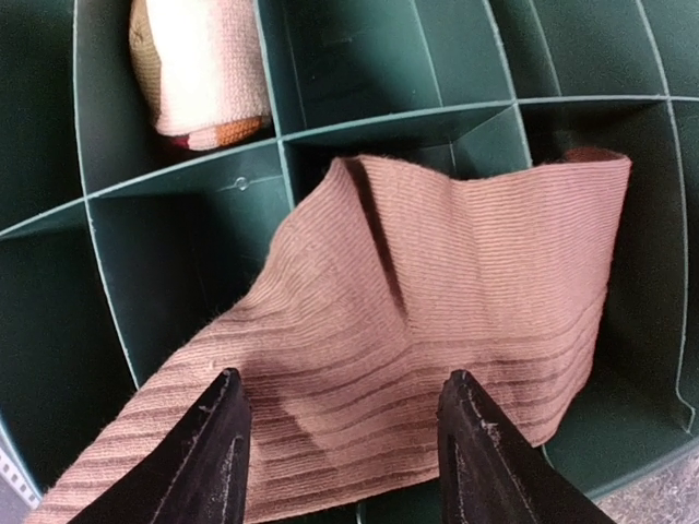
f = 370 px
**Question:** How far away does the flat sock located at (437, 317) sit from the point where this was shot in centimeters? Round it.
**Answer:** 9 centimetres.

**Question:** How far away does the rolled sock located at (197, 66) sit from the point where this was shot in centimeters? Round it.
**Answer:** 10 centimetres.

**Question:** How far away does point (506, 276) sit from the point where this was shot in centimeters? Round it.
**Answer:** 9 centimetres.

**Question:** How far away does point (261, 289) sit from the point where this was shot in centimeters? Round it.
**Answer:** 10 centimetres.

